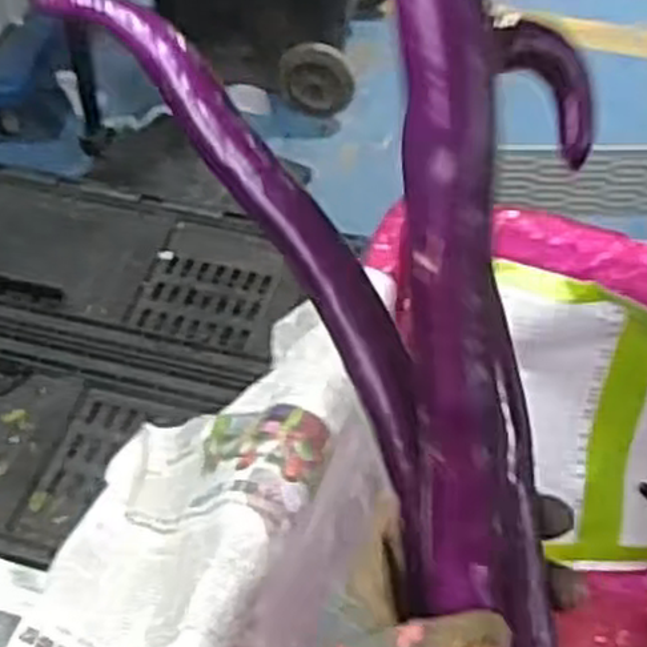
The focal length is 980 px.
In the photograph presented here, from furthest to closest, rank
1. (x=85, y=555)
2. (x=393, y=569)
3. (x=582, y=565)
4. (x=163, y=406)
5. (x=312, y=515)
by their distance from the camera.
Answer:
(x=582, y=565), (x=163, y=406), (x=85, y=555), (x=312, y=515), (x=393, y=569)

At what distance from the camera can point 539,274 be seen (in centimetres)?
76.2

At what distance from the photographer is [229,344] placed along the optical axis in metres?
0.832

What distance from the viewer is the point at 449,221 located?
312 millimetres

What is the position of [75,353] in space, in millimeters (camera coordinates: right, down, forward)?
(-207, 25, 813)

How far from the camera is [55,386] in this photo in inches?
30.92

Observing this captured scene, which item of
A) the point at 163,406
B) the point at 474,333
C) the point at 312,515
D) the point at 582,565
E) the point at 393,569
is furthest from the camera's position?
the point at 582,565

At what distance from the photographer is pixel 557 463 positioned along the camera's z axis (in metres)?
0.861

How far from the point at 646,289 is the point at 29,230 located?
0.541 metres

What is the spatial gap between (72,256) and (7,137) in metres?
1.251

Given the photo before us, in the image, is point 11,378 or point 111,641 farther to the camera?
point 11,378

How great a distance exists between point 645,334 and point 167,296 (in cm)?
40.2

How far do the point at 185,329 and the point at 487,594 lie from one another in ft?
1.742

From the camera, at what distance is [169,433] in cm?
75.5

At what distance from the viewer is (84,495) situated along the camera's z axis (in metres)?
0.720

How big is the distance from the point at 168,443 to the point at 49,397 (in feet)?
0.355

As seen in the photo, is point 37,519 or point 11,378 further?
point 11,378

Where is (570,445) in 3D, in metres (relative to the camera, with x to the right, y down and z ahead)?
(0.215, 0.107, 0.859)

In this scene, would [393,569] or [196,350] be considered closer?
[393,569]

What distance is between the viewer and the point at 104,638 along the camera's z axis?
617 mm

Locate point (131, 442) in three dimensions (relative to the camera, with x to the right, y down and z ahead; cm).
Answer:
(-14.8, 9.2, 74.7)

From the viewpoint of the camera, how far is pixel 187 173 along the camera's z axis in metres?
1.944

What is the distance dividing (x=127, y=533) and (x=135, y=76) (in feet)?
5.224
